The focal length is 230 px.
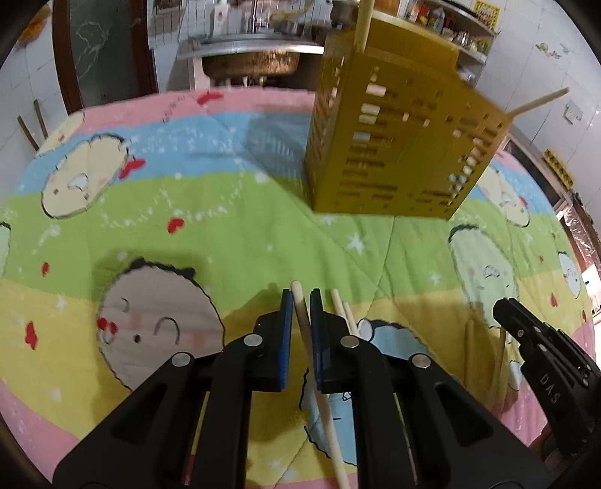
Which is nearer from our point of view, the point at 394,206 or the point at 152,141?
the point at 394,206

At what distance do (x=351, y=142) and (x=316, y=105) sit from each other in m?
0.063

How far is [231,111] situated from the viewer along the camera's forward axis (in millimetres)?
249

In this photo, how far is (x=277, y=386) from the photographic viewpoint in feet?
0.199

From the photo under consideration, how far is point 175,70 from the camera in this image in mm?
925

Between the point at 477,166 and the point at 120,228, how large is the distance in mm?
305

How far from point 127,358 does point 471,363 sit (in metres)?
0.245

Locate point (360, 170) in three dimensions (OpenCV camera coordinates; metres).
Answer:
(0.042, -0.048, 0.154)

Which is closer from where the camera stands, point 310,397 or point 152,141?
point 310,397

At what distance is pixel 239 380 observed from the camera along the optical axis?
54mm

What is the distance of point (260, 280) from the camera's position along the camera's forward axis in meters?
0.146

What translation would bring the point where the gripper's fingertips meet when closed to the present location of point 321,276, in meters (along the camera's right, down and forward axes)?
(0.014, -0.010, 0.023)

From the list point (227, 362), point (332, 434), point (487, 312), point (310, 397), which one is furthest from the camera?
point (487, 312)

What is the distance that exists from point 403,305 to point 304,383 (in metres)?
0.086

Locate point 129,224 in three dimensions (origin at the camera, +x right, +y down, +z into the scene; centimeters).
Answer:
(-13.8, -1.2, 15.1)

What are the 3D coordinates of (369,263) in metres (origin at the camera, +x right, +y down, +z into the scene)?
(0.050, 0.017, 0.164)

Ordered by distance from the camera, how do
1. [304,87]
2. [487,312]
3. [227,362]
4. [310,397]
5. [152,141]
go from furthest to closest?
1. [304,87]
2. [152,141]
3. [487,312]
4. [310,397]
5. [227,362]

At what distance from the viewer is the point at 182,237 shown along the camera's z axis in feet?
0.503

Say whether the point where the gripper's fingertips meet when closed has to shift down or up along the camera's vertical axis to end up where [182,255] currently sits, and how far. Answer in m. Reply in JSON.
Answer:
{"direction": "up", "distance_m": 0.024}

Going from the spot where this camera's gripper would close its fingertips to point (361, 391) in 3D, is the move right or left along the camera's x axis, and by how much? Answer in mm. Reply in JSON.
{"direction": "right", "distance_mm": 16}

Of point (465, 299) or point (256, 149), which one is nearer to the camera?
point (465, 299)

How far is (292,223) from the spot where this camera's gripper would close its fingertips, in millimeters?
63

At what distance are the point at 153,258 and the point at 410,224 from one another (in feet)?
0.689

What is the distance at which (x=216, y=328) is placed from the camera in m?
0.125

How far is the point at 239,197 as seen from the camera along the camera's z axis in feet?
0.586

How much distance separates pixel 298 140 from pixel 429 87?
15.3 centimetres

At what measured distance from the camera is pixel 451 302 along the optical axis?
152 mm
